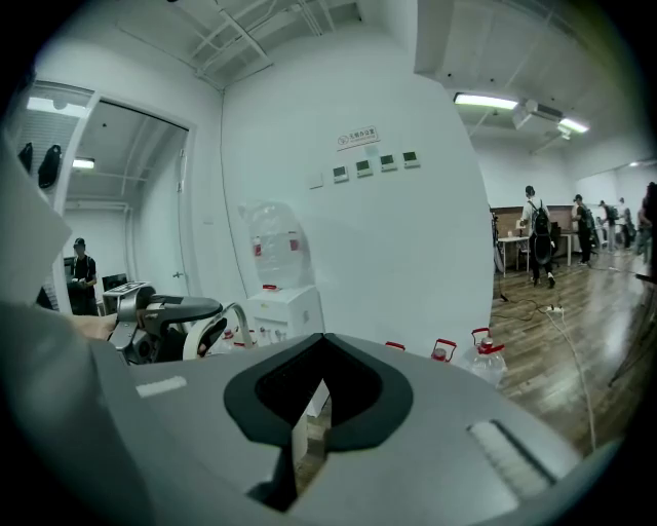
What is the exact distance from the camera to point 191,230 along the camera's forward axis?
37.40 inches

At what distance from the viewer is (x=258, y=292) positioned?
3.525 feet

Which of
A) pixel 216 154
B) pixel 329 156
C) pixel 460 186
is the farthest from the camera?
pixel 216 154

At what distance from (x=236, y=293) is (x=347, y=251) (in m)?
0.901

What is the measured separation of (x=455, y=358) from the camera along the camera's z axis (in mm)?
682

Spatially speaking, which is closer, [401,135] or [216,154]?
[401,135]

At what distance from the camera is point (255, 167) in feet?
3.197

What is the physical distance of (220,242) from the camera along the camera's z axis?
3.552ft

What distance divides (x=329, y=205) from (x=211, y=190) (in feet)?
3.483

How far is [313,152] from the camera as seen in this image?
2.704 ft

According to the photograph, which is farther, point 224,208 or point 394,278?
point 224,208

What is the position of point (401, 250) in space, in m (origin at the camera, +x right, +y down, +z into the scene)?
(0.374, -0.051, 0.740)

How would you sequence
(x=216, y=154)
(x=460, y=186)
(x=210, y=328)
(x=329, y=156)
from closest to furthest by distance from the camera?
(x=210, y=328), (x=460, y=186), (x=329, y=156), (x=216, y=154)

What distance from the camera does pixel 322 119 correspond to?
777 millimetres

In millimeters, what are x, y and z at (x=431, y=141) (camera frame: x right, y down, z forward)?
(549, -631, 609)

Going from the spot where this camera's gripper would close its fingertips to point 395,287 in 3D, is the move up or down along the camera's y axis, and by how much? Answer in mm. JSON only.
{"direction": "down", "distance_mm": 88}

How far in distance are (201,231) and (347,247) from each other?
3.700 ft

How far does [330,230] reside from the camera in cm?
85.2

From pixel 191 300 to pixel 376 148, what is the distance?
96.5cm

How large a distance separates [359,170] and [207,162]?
1286 mm

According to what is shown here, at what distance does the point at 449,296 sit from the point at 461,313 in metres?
0.136

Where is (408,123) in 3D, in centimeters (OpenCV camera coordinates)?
(44.1, -75.2, 63.1)

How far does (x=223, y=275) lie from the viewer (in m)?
1.092

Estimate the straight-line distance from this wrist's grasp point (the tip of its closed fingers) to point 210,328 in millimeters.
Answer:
165

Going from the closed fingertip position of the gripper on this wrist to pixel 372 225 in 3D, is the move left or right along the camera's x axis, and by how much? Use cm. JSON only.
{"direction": "right", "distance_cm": 23.5}

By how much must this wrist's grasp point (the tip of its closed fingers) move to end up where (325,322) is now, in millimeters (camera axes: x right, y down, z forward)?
(-6, 334, 824)

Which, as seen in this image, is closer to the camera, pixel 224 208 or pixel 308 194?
pixel 308 194
